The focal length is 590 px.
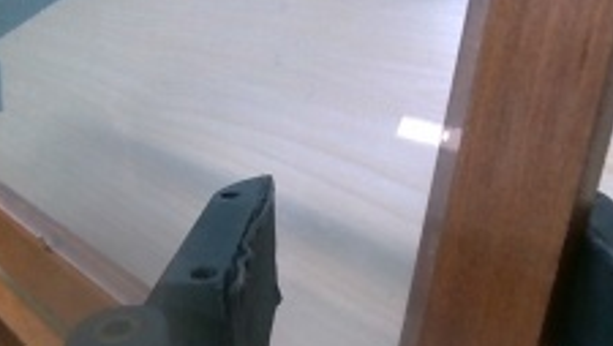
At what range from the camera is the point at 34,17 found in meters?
0.207

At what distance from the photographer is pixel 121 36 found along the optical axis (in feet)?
0.579

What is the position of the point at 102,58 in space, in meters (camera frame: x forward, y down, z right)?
(0.183, -0.034, -0.061)

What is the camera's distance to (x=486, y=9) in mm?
80

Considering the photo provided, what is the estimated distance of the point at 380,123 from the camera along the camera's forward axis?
9.7cm

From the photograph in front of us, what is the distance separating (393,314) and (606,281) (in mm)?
35

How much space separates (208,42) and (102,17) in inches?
2.14

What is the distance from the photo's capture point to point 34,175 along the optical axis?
0.209 meters

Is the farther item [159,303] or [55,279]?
[55,279]

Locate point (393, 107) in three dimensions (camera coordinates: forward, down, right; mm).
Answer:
(95, -10, 14)

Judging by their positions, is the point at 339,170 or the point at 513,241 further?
the point at 339,170

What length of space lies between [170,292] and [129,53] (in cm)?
11.8

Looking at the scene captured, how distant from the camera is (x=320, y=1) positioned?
11.0cm

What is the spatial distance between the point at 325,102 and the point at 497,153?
1.60 inches

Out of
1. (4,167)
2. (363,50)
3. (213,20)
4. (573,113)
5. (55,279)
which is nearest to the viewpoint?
(573,113)

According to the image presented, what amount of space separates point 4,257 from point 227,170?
4.49 inches

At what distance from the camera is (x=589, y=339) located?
0.074 m

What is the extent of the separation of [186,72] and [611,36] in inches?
4.37

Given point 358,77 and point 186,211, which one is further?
point 186,211

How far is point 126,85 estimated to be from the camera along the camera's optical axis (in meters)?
0.176

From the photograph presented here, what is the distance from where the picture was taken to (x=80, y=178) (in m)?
0.191

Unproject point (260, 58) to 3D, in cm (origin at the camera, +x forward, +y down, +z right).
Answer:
(12.8, -2.4, -1.0)

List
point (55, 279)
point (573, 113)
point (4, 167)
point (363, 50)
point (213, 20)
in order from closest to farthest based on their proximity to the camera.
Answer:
point (573, 113) → point (363, 50) → point (213, 20) → point (55, 279) → point (4, 167)
